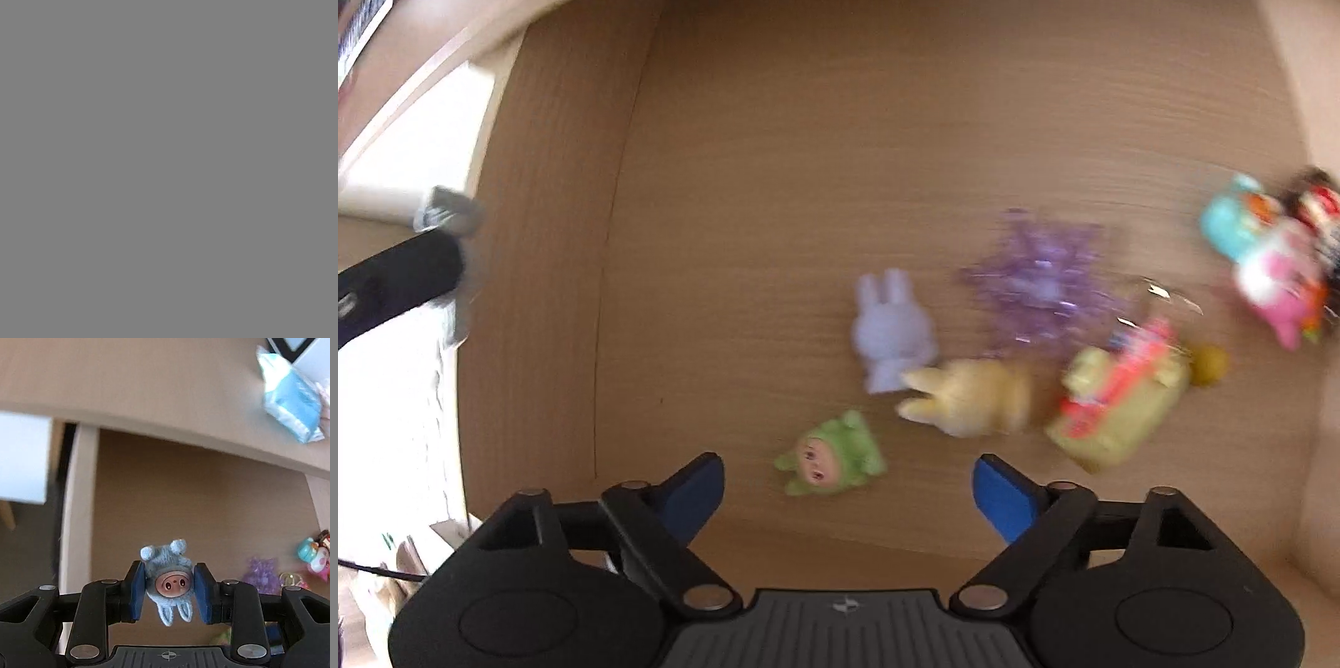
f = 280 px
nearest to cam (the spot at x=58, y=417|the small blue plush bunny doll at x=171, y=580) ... small blue plush bunny doll at x=171, y=580
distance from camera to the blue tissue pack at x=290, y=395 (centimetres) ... 25.5
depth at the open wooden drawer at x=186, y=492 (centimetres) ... 37.5
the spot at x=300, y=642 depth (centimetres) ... 6.1
